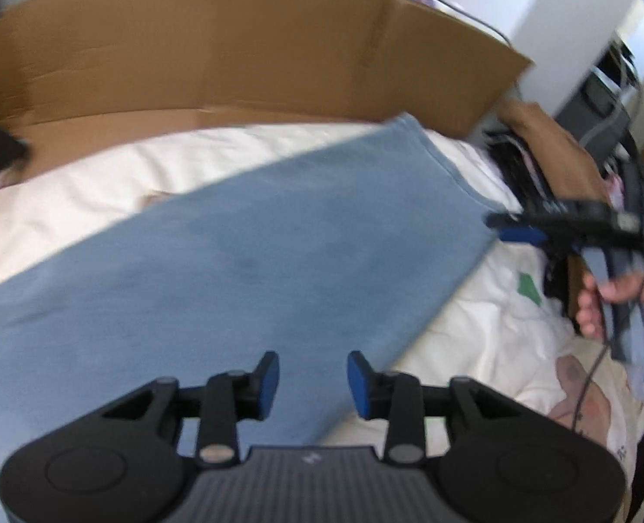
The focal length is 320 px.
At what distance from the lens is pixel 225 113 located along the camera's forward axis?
397 millimetres

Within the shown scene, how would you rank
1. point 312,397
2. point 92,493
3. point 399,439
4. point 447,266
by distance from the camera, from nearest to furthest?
point 92,493
point 399,439
point 312,397
point 447,266

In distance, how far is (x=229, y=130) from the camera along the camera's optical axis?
0.36 m

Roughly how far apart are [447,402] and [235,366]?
16.6cm

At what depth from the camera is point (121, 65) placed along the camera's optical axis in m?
0.31

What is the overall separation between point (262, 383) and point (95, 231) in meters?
0.25

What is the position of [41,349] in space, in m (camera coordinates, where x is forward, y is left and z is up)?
(0.172, 0.218, -0.066)

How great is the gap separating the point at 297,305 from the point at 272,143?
0.686ft

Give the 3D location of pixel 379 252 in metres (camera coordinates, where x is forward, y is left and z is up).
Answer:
(0.301, -0.054, 0.008)

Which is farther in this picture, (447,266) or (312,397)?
(447,266)

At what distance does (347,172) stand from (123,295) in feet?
0.84

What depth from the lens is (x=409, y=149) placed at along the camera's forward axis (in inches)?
15.50

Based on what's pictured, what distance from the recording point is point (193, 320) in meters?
0.23

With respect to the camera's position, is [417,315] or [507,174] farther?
[507,174]

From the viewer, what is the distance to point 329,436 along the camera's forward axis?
21.0cm

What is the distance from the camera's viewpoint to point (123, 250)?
233 mm

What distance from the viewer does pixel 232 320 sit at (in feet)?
0.77

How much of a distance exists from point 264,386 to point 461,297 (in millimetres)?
264

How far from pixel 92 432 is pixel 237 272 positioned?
0.670 feet

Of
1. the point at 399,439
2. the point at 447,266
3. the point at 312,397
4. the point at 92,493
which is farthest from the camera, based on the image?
the point at 447,266

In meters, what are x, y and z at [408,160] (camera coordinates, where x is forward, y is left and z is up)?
(0.383, -0.110, 0.127)

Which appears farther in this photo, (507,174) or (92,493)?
(507,174)

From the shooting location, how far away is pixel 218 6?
272 mm
